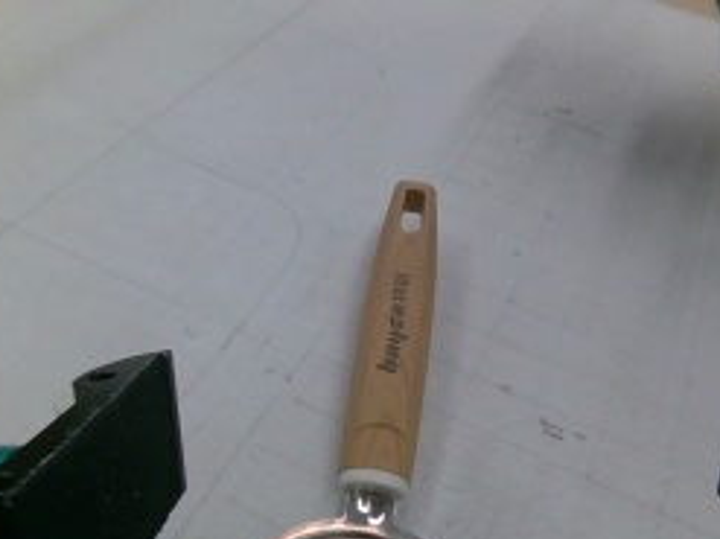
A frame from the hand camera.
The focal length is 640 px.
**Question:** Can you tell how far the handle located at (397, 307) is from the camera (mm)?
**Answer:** Somewhere near 207 millimetres.

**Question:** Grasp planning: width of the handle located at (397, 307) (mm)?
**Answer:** 23 millimetres, roughly.

